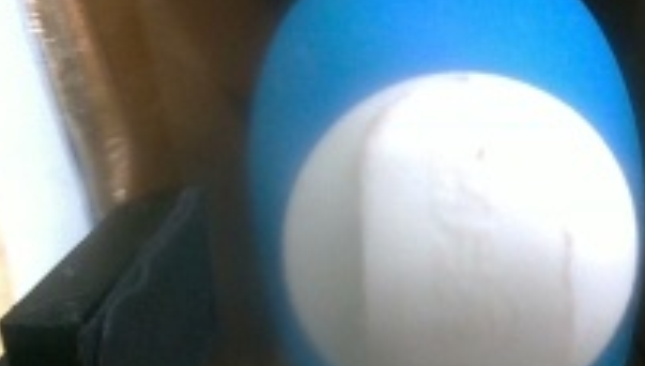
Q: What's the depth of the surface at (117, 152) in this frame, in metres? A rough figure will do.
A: 0.10 metres or so.
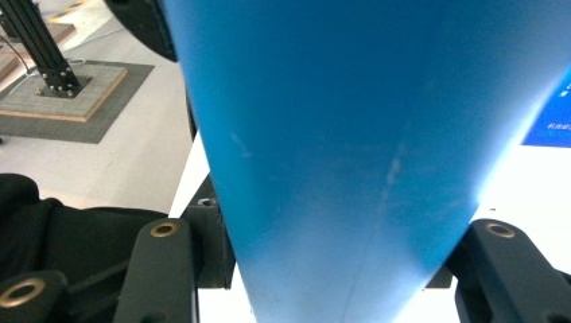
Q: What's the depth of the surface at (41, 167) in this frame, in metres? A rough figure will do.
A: 1.07 metres or so.
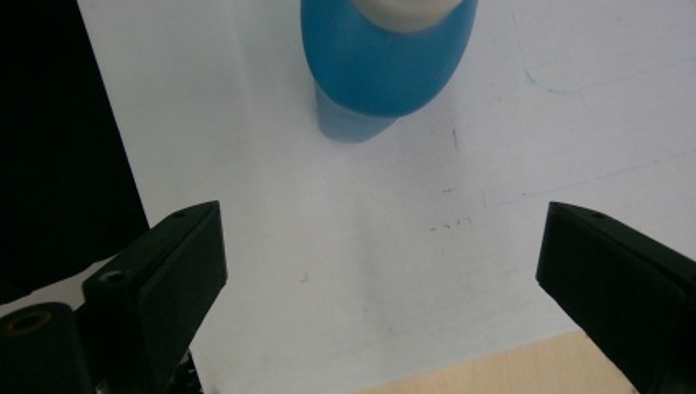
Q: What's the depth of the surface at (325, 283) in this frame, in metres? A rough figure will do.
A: 0.28 metres or so.
